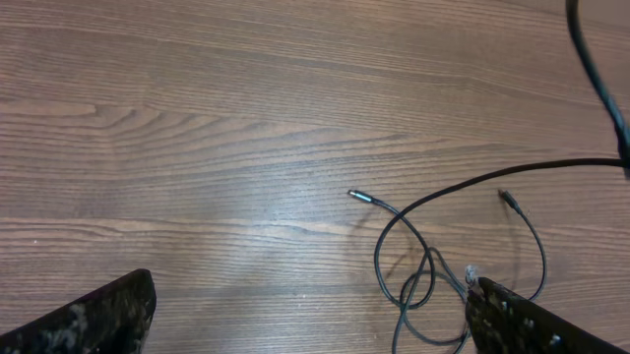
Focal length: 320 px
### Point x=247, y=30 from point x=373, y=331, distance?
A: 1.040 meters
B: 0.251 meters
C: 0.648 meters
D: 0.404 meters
D

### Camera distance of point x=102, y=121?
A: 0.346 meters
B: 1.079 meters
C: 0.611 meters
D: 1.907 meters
A

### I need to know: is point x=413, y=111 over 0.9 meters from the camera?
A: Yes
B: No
B

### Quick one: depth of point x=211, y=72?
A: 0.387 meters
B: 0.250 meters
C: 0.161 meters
A

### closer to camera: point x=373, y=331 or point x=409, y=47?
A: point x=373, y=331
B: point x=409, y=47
A

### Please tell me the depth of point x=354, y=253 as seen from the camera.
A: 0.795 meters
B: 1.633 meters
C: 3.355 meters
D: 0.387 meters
D

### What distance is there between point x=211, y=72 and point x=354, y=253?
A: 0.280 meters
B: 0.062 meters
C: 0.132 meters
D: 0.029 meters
A

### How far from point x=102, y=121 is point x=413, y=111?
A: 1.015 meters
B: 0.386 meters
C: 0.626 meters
B

